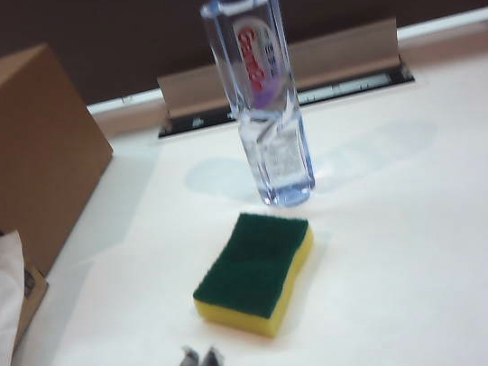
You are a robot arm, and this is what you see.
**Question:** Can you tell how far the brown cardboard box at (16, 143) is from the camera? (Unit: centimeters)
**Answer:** 43.2

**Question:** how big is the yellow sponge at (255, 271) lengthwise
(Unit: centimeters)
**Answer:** 10.5

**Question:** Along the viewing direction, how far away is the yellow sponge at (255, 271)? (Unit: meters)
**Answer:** 0.339

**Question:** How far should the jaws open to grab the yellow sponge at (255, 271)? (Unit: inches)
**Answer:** 2.7

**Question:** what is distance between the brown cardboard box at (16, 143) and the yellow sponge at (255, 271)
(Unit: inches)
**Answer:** 11.4

